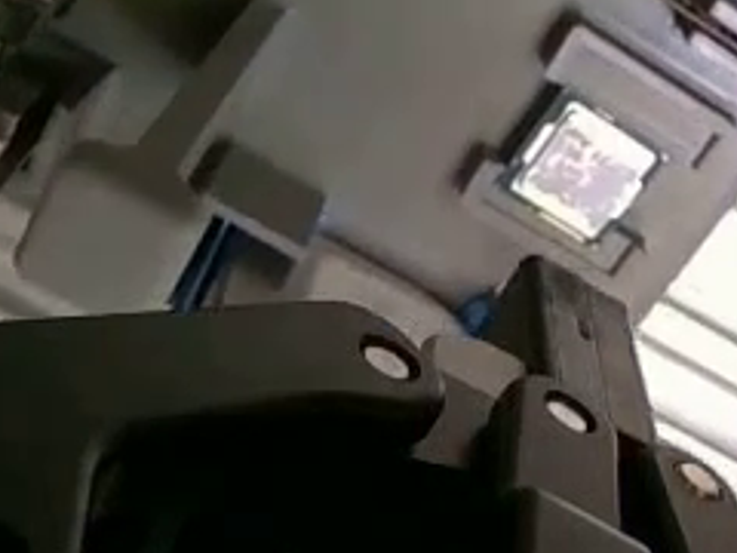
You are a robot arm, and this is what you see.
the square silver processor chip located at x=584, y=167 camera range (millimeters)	352
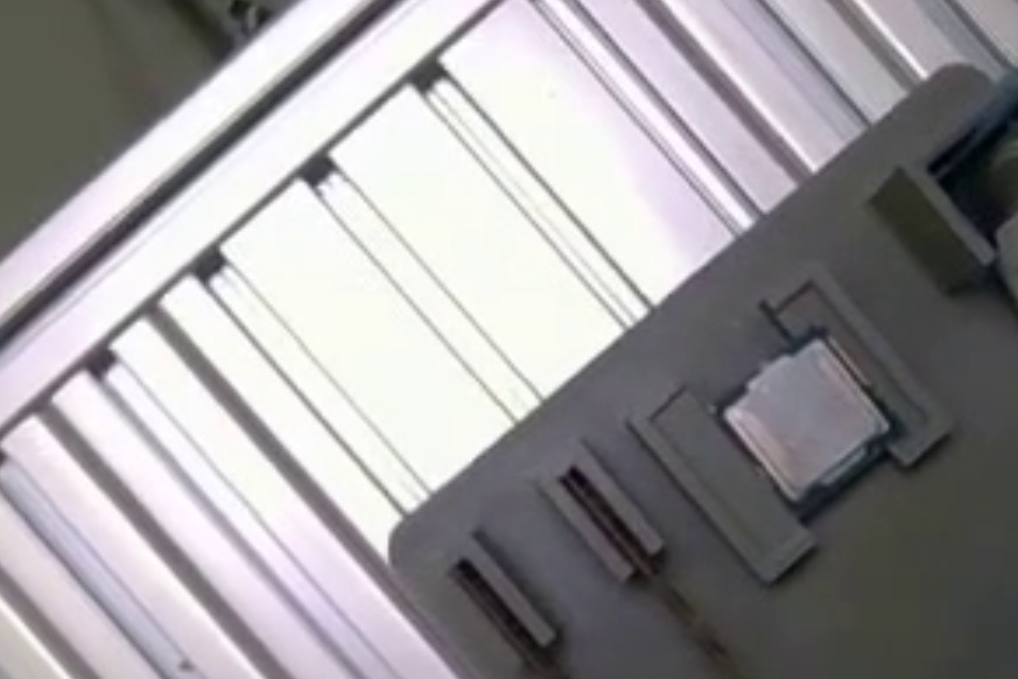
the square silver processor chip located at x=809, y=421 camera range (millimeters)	357
